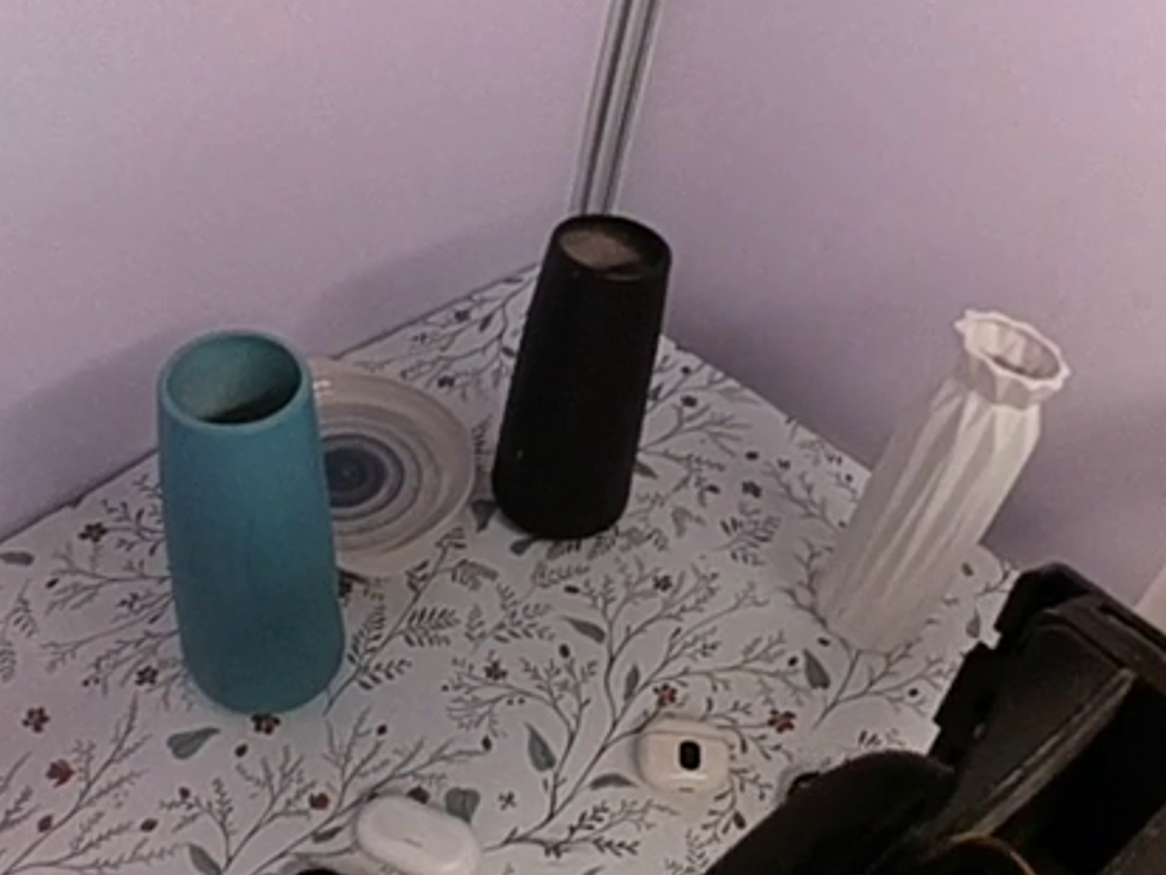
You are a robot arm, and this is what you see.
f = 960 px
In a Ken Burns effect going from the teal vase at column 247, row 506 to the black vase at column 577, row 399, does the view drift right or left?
Right
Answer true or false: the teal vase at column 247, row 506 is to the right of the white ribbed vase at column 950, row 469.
False
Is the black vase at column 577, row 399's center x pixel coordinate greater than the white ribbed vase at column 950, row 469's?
No
